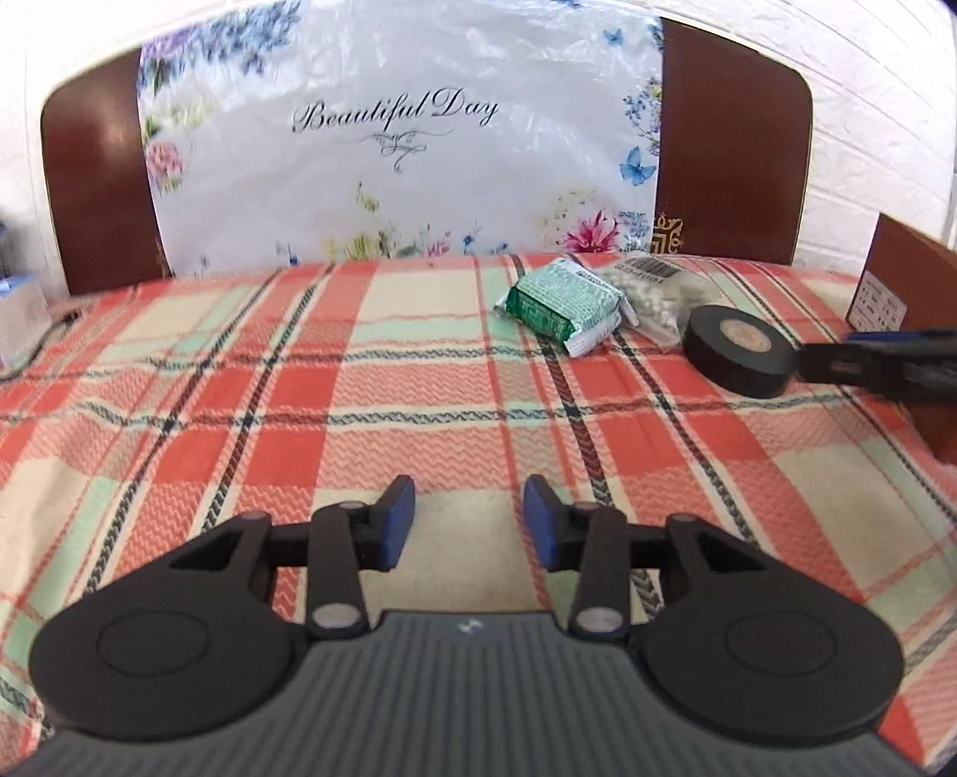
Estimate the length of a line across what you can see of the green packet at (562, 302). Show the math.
Actual span ≈ 6.1 cm
Edge pixels: (521, 275), (611, 335)
Span in the image = √((611 - 521)² + (335 - 275)²) = 108 px
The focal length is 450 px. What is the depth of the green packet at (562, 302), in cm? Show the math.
Distance = focal length × actual span / span in the image = 450 × 6.1 / 108 = 25.4 cm
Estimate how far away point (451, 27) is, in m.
0.274
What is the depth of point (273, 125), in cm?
30.3
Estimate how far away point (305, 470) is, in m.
0.169
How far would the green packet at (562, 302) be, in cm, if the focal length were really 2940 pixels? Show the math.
Distance = focal length × actual span / span in the image = 2940 × 6.1 / 108 = 166.1 cm
